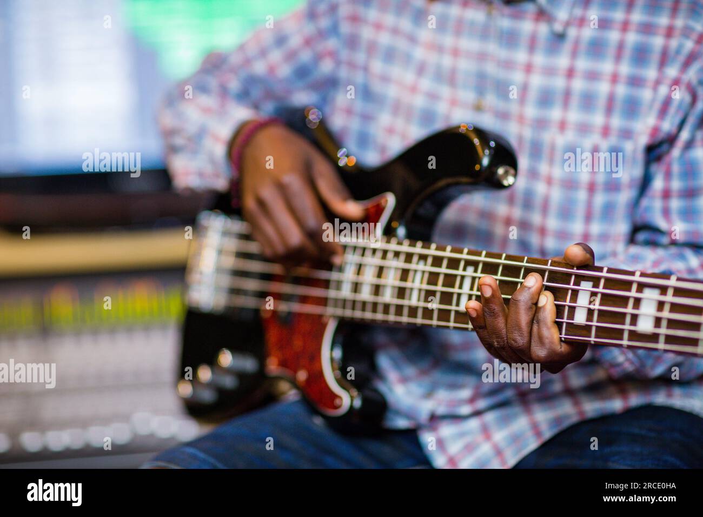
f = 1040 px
(1) how far the fret wire at pixel x=399, y=278 from the tortoiseshell pickguard at pixel x=307, y=342
[A] 4.5 inches
[B] 2.8 inches
[C] 7.1 inches
[D] 11.3 inches
Solution: [A]
(2) is the fret wire at pixel x=399, y=278 behind the pink bracelet at pixel x=240, y=149 depth-wise
[A] Yes
[B] No
Solution: [B]
(3) Please tell me the depth of the tortoiseshell pickguard as seen from the camera.
[A] 32.0 inches
[B] 49.2 inches
[C] 116.3 inches
[D] 75.6 inches
Solution: [A]
